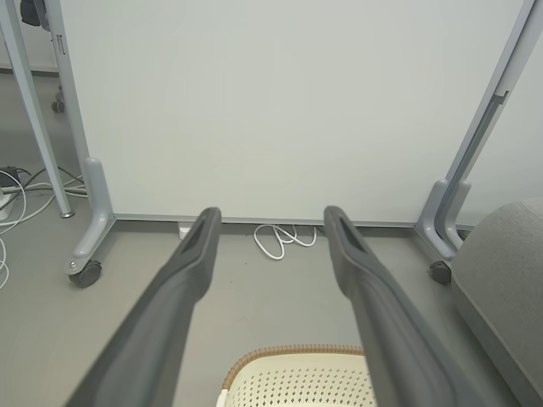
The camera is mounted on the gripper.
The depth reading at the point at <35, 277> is sixty-seven centimetres.
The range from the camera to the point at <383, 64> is sixty centimetres.
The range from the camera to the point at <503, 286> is forty-nine centimetres.
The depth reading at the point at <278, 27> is fifty-five centimetres.
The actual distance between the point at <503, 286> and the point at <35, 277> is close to one hundred two centimetres.
